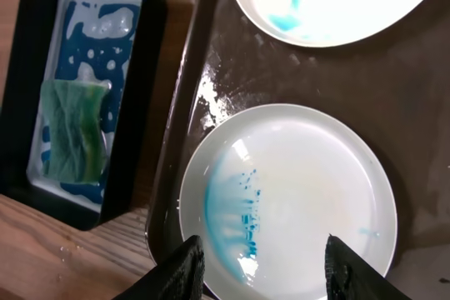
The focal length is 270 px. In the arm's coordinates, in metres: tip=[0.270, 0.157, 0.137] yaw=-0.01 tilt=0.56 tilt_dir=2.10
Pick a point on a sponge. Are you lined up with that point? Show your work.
Sponge: pixel (75, 129)
Spot straight below the gripper: (316, 197)
Gap right in the image ≈ -0.260 m
Gap up in the image ≈ 0.064 m
Image right, in the arm's axes = (cos(yaw), sin(yaw)) = (cos(-0.01), sin(-0.01)) = (1.000, -0.010)
Image up, in the arm's axes = (-sin(yaw), cos(yaw)) = (0.010, 1.000)
Move = gap right × image right + gap up × image up = -0.260 × (1.000, -0.010) + 0.064 × (0.010, 1.000) = (-0.259, 0.067) m
Goal = tip + move = (0.270, 0.157) + (-0.259, 0.067) = (0.011, 0.224) m
Distance to move = √((-0.259)² + 0.067²) = 0.268 m
Lined up (within 0.02 m)? 0.268 ≥ 0.02, so no
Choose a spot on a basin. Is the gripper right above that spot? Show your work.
Basin: pixel (25, 100)
Spot straight below the gripper: (316, 197)
Gap right in the image ≈ -0.355 m
Gap up in the image ≈ 0.104 m
Image right, in the arm's axes = (cos(yaw), sin(yaw)) = (cos(-0.01), sin(-0.01)) = (1.000, -0.010)
Image up, in the arm's axes = (-sin(yaw), cos(yaw)) = (0.010, 1.000)
Move = gap right × image right + gap up × image up = -0.355 × (1.000, -0.010) + 0.104 × (0.010, 1.000) = (-0.354, 0.108) m
Goal = tip + move = (0.270, 0.157) + (-0.354, 0.108) = (-0.084, 0.265) m
Distance to move = √((-0.354)² + 0.108²) = 0.370 m
Lined up (within 0.02 m)? 0.370 ≥ 0.02, so no
